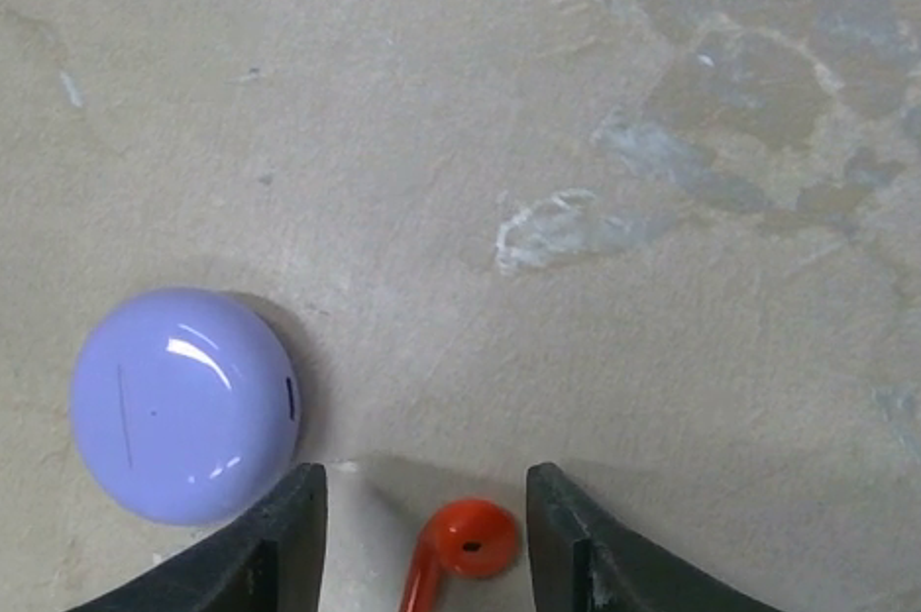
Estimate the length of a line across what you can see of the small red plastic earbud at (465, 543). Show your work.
Real span ≈ 2.7 cm
Endpoints: (406, 584), (510, 514)
Apparent span = sqrt((510 - 406)^2 + (584 - 514)^2) = 125 px
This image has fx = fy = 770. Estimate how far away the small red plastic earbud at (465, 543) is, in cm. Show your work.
Depth = focal length * real span / apparent span = 770 * 2.7 / 125 = 16.6 cm
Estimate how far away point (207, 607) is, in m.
0.08
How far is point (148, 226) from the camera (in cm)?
17.2
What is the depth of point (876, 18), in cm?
13.0
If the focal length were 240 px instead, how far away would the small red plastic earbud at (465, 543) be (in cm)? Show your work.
Depth = focal length * real span / apparent span = 240 * 2.7 / 125 = 5.2 cm
